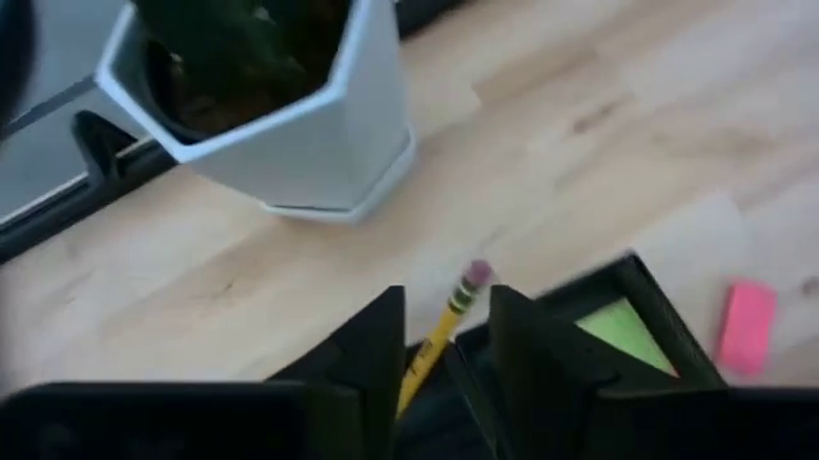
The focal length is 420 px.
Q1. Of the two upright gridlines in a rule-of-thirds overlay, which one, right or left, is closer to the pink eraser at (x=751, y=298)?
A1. Right

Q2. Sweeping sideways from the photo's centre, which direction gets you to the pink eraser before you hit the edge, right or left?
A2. Right

